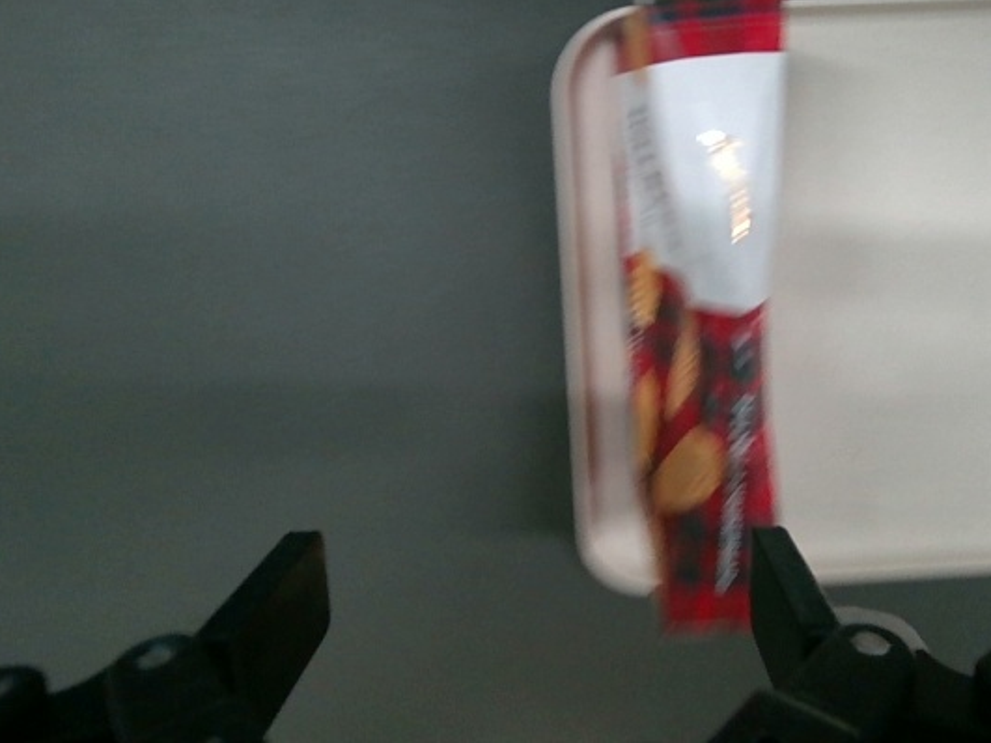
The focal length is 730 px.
From the wrist camera, does the tray at (971,275) show up left or right of the gripper?
A. right
B. left
A.
Distance of the tray at (971,275) from the lens?
A. 320 mm
B. 659 mm
A.
Give me the in-plane correction for aiming the gripper at the box at (702,314).
A. left 51 mm and up 36 mm
B. left 51 mm and down 36 mm
C. right 51 mm and down 36 mm
D. right 51 mm and up 36 mm
D.
